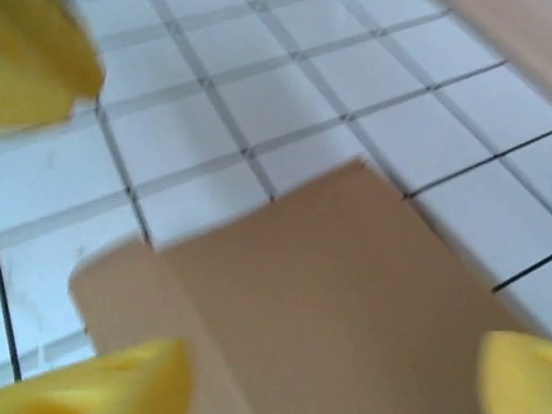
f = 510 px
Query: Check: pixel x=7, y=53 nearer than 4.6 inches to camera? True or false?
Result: false
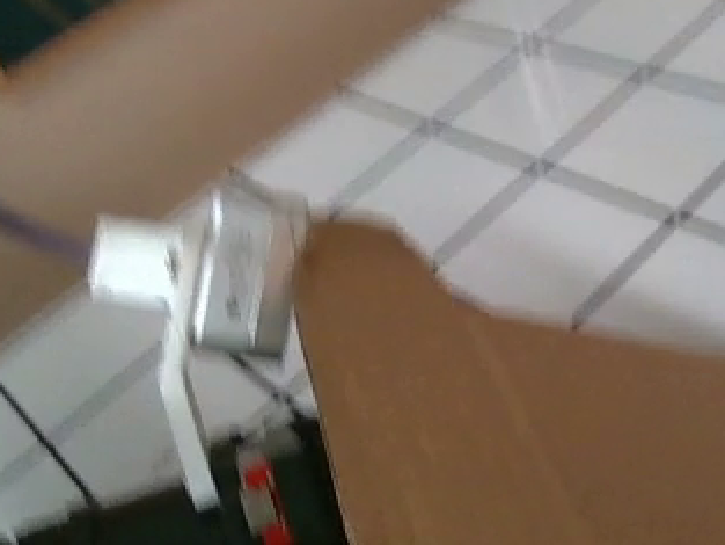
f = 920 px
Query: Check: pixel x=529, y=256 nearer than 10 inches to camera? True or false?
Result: false
